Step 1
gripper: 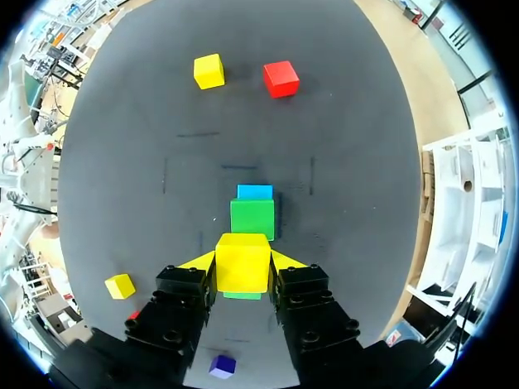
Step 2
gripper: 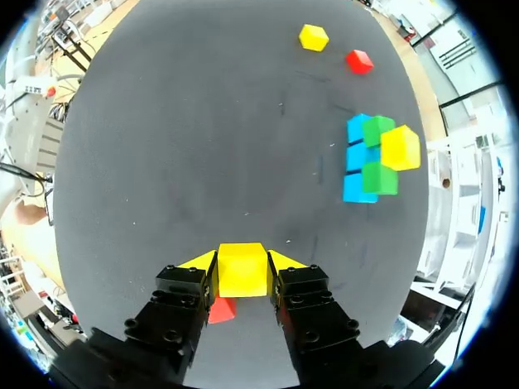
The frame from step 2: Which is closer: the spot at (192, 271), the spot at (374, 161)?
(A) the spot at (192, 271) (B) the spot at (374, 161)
A
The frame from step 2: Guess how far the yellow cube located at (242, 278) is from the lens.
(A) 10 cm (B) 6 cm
A
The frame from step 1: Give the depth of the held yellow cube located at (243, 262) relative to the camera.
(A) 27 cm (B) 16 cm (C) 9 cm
C
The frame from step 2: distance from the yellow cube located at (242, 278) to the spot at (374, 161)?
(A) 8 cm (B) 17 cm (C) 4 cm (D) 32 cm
B
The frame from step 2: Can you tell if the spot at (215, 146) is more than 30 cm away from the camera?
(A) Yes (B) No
B
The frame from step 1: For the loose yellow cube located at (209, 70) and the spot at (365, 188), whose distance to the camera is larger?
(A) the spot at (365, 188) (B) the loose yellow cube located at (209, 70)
A
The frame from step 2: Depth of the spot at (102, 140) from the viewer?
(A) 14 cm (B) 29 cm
A
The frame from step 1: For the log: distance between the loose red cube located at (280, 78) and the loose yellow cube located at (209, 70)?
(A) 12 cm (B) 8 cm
B
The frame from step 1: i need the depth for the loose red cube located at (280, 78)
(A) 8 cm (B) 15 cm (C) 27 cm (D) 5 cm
B
